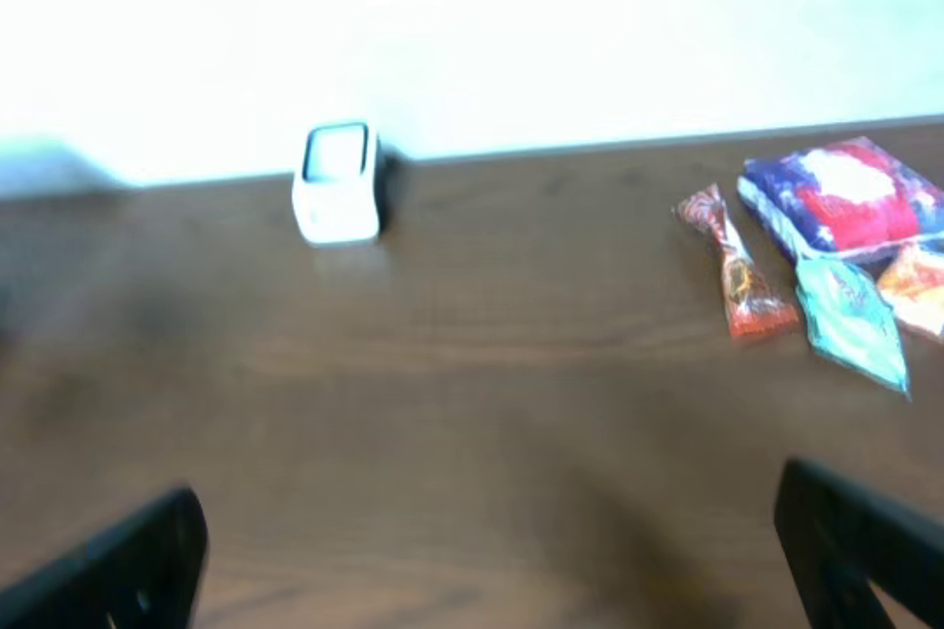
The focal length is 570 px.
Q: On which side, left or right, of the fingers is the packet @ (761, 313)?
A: Right.
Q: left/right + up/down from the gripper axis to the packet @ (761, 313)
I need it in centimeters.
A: Right 22.7 cm, down 11.7 cm.
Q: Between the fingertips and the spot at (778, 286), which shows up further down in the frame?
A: The fingertips.
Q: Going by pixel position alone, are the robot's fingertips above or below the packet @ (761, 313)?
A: Below.
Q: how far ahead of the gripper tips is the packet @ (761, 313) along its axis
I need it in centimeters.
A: 34.0 cm.
